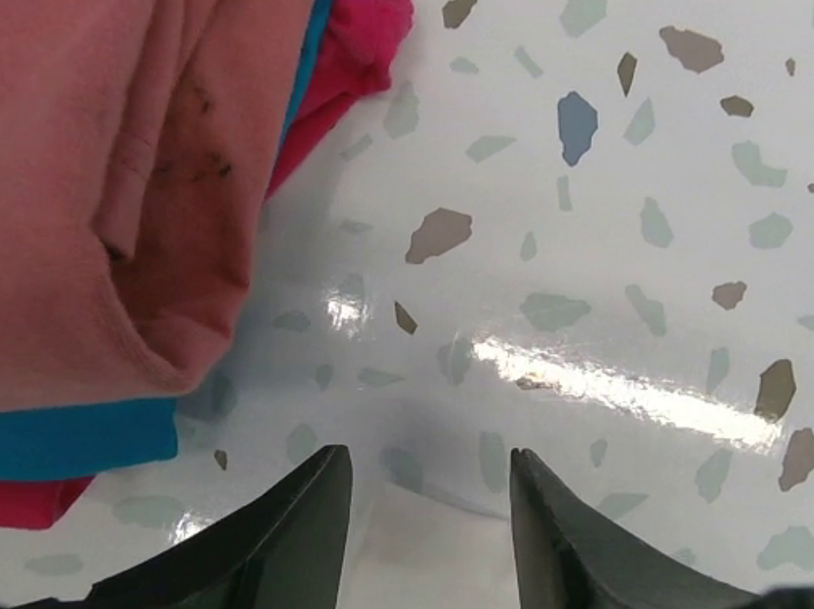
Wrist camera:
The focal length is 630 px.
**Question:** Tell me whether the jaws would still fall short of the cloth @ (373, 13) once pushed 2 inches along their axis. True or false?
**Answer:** True.

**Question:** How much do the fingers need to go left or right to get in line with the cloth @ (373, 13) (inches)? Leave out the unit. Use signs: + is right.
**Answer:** -0.5

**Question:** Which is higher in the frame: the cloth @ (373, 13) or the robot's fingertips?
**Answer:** The cloth @ (373, 13).

